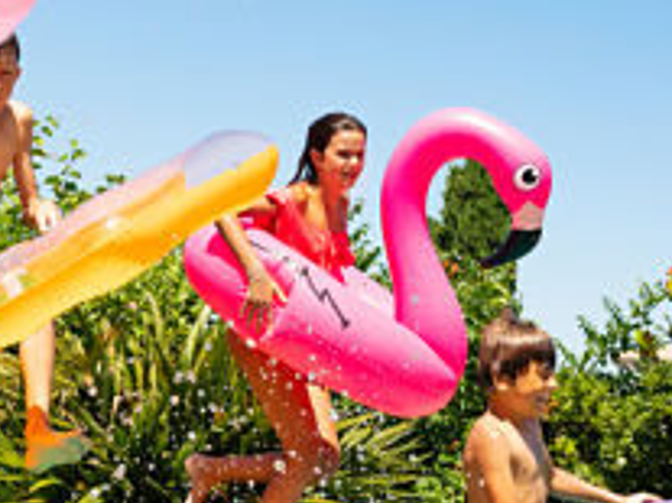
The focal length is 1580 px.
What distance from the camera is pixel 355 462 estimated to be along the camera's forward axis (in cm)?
961

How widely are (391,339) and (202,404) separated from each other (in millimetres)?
2883

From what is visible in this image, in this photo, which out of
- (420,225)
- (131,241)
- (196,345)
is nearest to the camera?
(131,241)

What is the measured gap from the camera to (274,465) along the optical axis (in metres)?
7.50

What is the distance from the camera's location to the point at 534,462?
18.3ft

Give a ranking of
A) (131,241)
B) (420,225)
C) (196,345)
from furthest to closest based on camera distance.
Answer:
(196,345)
(420,225)
(131,241)

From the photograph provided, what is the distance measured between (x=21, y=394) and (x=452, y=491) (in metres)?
3.09

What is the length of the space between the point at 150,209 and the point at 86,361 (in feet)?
15.0

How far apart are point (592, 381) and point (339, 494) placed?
110 inches

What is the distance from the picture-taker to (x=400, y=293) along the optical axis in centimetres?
705

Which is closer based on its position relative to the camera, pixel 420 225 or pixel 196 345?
pixel 420 225

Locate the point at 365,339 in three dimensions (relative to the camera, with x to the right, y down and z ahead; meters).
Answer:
(0.12, 0.37, 6.59)

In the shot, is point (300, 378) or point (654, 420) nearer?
point (300, 378)

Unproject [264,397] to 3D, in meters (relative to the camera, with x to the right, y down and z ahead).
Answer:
(-0.34, 0.70, 7.51)

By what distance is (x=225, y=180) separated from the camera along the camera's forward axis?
5229 millimetres

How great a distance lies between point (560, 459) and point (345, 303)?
5.03m

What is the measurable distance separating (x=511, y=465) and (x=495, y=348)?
417mm

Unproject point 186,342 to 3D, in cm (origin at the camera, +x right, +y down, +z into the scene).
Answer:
(-90, 55, 954)

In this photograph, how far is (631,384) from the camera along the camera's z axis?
11667 millimetres

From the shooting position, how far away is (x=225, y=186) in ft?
17.1

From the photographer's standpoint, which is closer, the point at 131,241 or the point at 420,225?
the point at 131,241

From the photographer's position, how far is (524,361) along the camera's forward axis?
552 cm

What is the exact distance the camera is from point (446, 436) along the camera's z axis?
1121cm
